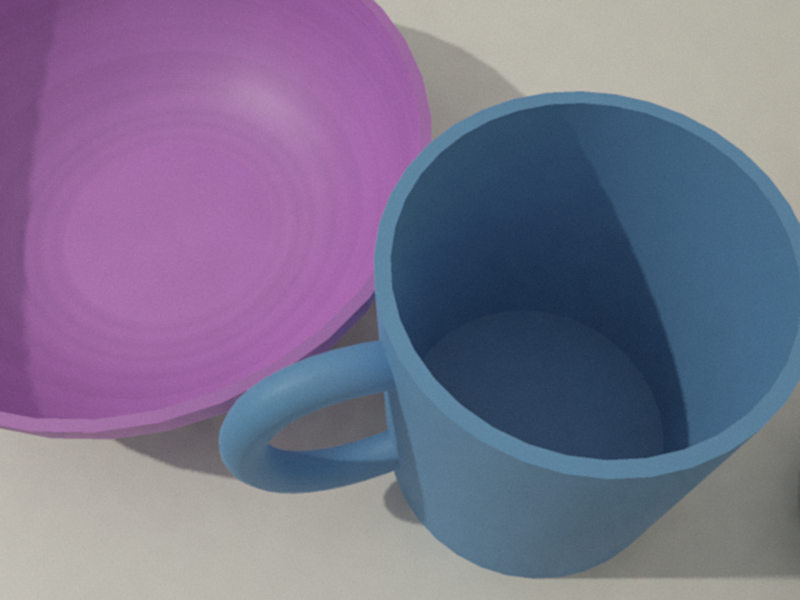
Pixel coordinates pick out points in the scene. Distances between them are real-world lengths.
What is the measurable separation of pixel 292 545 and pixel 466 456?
93 millimetres

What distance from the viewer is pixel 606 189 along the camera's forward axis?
0.190 meters

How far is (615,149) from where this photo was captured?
0.582 feet

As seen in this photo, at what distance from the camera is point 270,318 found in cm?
24.6

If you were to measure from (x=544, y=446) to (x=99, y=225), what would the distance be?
0.491 ft

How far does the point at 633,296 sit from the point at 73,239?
0.167 metres

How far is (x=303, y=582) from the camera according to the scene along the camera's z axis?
0.718ft

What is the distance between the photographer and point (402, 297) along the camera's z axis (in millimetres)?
186

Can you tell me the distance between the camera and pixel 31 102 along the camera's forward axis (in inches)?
10.66

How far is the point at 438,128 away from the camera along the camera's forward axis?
0.284 metres

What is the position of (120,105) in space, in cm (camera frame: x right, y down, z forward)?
(-9.2, -6.4, 28.0)

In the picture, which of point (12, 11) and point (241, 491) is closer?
point (241, 491)

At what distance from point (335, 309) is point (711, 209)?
3.97 inches

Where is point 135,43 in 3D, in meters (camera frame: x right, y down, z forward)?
(-0.086, -0.083, 0.278)

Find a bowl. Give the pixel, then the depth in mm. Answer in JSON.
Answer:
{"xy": [188, 199], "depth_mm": 268}

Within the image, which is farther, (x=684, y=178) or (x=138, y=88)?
(x=138, y=88)

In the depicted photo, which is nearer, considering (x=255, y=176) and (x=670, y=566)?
(x=670, y=566)

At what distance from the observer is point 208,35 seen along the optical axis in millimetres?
278
